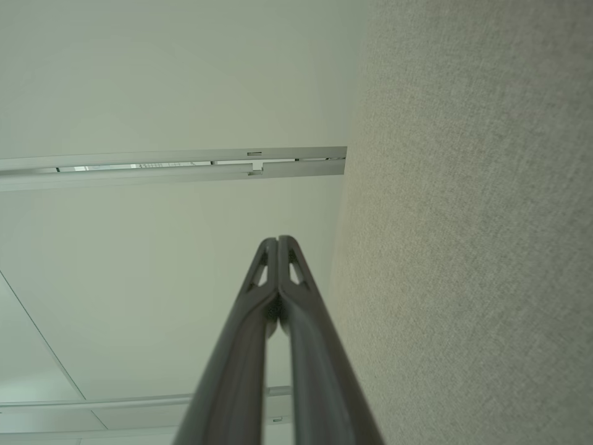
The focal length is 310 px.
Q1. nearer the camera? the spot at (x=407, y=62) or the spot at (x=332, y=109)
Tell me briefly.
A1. Looks like the spot at (x=407, y=62).

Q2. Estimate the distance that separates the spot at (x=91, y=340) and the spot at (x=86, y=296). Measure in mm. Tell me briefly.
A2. Best guess: 201 mm.

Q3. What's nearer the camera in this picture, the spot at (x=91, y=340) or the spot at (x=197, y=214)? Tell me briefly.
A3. The spot at (x=197, y=214), by the look of it.

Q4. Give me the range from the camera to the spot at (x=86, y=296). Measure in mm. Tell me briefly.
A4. Estimated at 850 mm.

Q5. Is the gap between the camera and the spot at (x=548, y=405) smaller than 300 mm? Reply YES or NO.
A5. YES.

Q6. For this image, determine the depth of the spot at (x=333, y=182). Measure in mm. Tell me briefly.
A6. 802 mm, roughly.

